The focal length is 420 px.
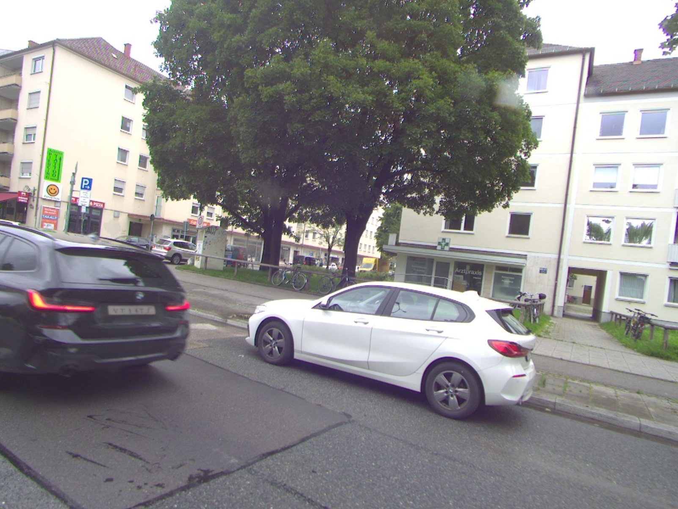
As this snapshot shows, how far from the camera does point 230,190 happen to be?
80.2 feet

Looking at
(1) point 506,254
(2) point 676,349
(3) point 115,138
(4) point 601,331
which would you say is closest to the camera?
(2) point 676,349

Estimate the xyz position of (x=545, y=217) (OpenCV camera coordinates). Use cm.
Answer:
(1254, -212, 2569)

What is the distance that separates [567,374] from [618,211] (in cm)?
2039

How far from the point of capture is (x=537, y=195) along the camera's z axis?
85.2 feet

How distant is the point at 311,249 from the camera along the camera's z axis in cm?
6415

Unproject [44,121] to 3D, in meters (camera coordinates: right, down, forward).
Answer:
(-23.08, -9.94, 32.70)

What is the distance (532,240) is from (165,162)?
69.4ft

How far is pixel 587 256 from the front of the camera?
24483 millimetres

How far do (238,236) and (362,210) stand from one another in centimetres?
3433

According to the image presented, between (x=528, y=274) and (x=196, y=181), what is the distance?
19.9 m

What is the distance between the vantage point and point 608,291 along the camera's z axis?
2385 cm

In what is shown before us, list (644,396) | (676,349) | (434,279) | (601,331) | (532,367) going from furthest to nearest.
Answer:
(434,279) > (601,331) > (676,349) > (644,396) > (532,367)

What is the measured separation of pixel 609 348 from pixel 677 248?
1609 cm

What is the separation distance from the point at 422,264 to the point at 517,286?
6240mm

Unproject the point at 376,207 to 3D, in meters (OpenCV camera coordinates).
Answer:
(1.34, -1.59, 14.81)

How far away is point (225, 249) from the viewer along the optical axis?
20944mm

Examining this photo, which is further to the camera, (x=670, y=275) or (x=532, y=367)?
(x=670, y=275)

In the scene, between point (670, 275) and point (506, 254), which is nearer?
point (670, 275)

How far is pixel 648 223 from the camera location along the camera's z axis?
76.4 ft

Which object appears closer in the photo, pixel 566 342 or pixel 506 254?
pixel 566 342

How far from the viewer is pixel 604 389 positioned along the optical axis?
7.01 meters

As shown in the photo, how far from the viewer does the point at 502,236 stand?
26.8 metres
